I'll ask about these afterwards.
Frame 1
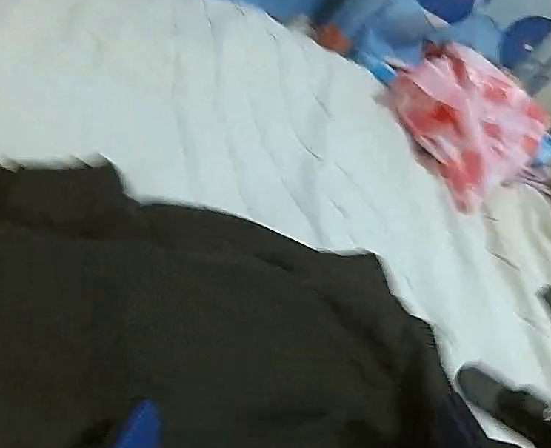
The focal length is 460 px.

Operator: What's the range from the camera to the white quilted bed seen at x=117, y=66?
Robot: 0.51 meters
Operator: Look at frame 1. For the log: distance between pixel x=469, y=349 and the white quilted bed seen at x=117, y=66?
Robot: 0.51 meters
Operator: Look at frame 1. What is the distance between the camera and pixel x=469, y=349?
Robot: 0.42 meters
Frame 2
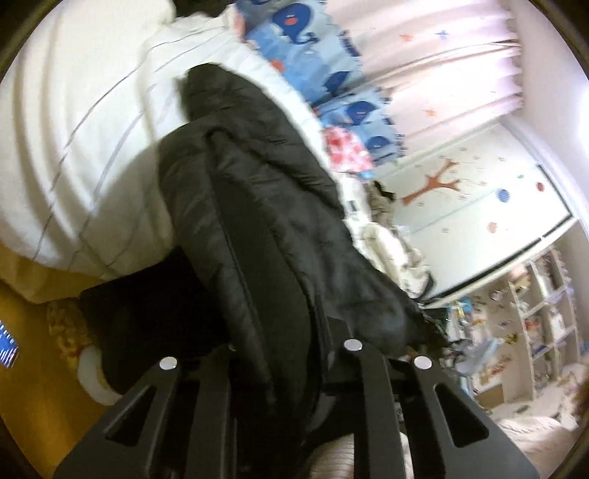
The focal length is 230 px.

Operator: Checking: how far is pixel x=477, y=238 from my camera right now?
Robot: 1.39 meters
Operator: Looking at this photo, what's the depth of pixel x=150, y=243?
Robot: 0.21 meters
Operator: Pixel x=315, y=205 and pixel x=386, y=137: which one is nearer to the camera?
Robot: pixel x=315, y=205
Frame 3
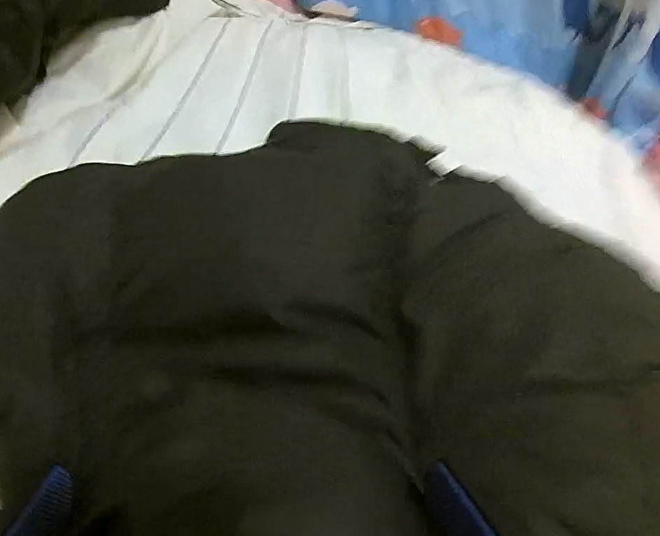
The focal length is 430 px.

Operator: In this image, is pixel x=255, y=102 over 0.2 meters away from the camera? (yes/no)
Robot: yes
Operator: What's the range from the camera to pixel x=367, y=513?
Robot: 0.10 meters
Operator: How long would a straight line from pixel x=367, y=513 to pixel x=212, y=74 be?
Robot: 0.45 meters
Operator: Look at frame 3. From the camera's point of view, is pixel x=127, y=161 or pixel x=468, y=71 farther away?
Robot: pixel x=468, y=71
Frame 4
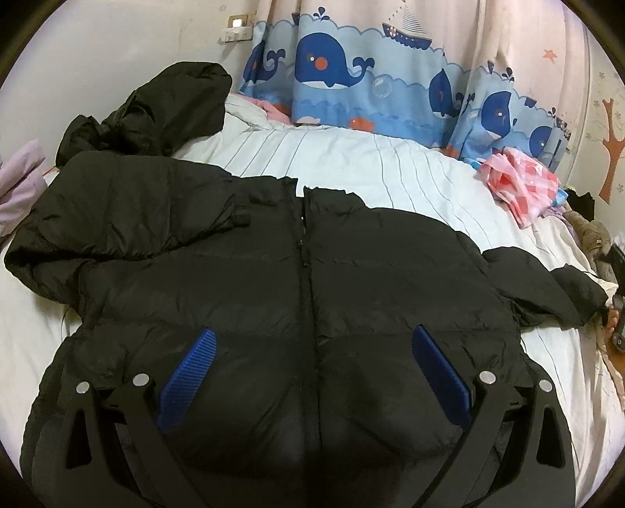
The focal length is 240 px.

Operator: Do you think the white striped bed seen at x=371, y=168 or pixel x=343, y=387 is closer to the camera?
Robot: pixel x=343, y=387
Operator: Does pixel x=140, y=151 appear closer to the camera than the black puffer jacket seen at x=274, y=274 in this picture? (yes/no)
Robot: no
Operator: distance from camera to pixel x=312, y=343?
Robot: 0.20 meters
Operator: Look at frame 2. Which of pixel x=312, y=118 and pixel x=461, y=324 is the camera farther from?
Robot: pixel x=461, y=324
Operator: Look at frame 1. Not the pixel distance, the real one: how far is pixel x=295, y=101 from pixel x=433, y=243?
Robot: 0.28 meters
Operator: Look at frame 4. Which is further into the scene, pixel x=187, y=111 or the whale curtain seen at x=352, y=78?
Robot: the whale curtain seen at x=352, y=78
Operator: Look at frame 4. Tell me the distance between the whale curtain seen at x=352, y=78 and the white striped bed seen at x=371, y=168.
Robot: 0.45 meters
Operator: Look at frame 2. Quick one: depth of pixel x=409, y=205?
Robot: 1.84 meters
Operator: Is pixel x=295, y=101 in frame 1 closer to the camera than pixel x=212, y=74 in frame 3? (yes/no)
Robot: no
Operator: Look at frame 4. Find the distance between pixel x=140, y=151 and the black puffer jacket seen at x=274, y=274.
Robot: 0.38 meters
